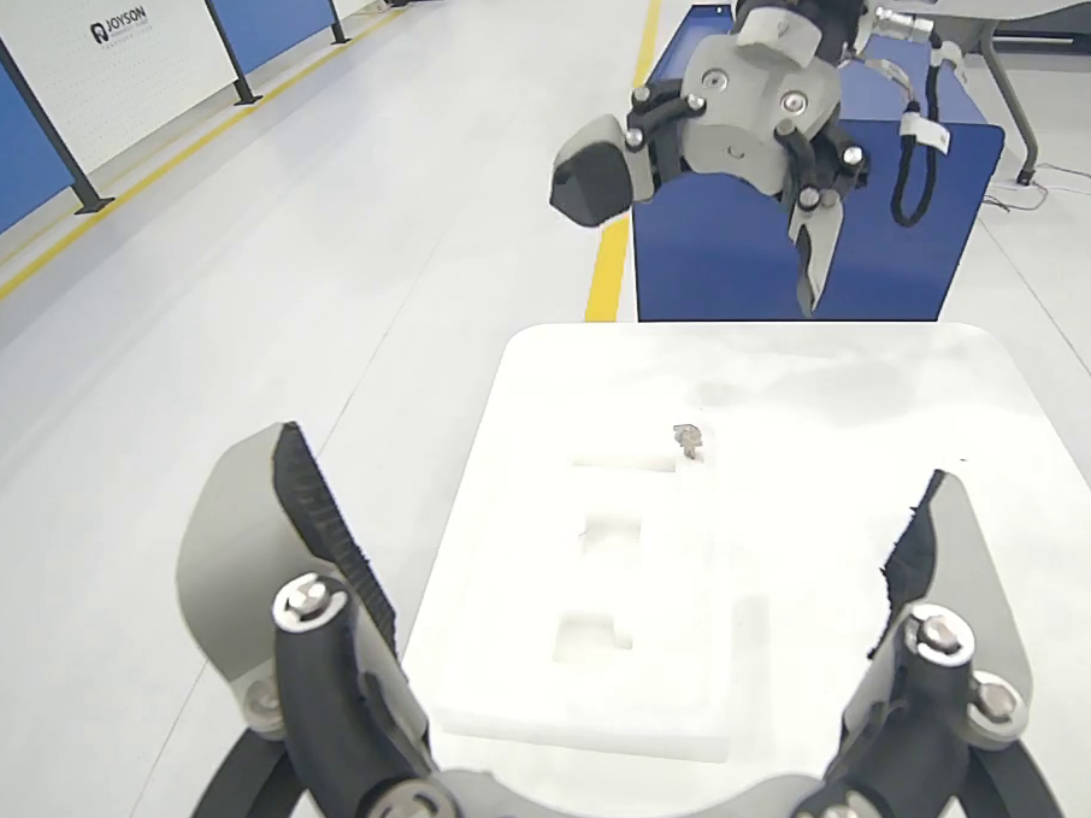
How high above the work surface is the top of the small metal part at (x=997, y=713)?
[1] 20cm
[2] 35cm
[2]

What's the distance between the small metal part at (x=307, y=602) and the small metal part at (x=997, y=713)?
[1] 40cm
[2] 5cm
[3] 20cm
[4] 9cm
[4]

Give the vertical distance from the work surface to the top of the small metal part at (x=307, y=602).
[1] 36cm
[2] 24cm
[1]

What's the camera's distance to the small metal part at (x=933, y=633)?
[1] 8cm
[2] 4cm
[1]

